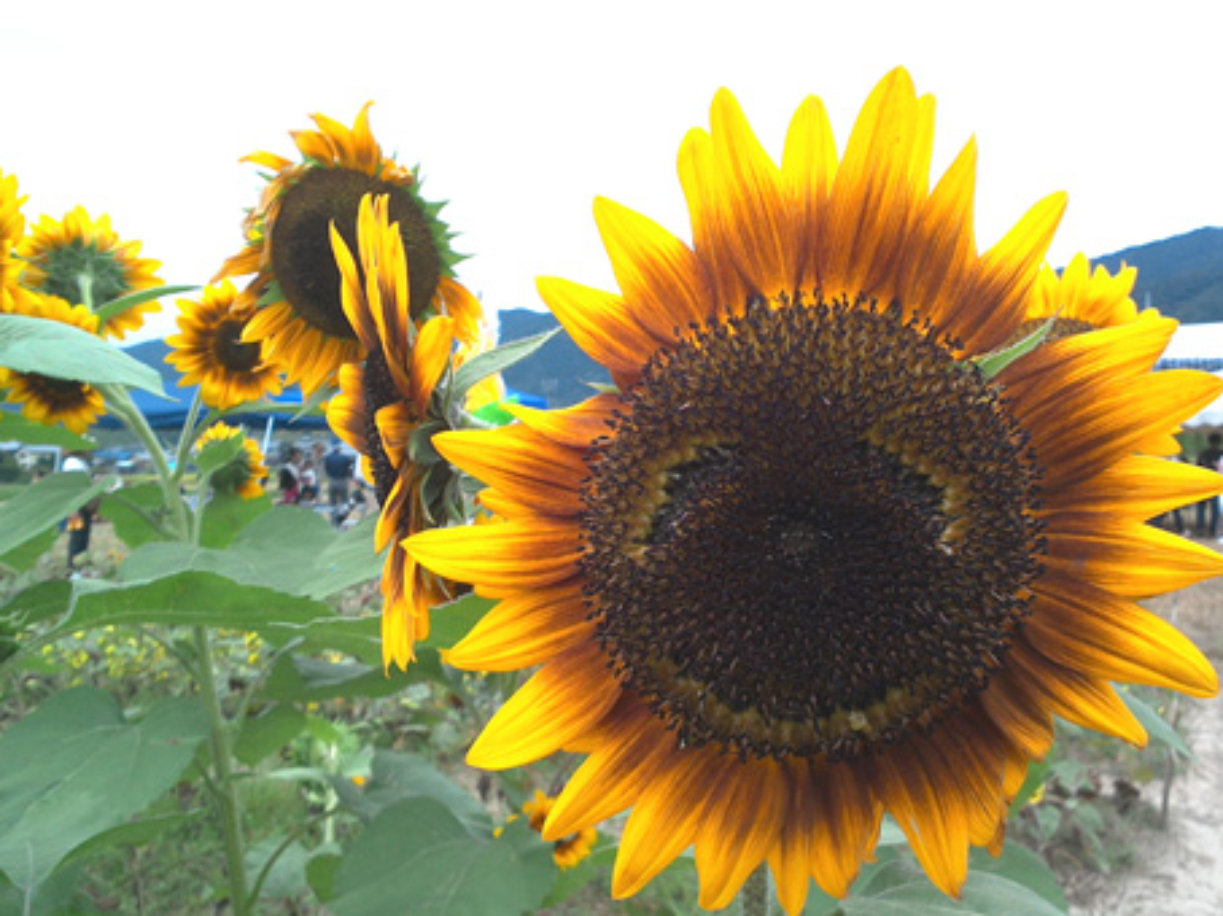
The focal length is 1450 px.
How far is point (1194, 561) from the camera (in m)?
0.34
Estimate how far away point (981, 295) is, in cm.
36.2
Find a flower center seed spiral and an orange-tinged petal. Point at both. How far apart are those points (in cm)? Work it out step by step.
Flower center seed spiral: pixel (809, 532), depth ≈ 34.7 cm
Orange-tinged petal: pixel (1113, 639), depth ≈ 35.1 cm
Offset across the image ≈ 7.9 cm
Depth offset = 35.1 − 34.7 = 0.4 cm
Straight-line distance = √(offset across the image² + depth offset²) = √(7.9² + 0.4²) = 7.9 cm
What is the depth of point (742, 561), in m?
0.35
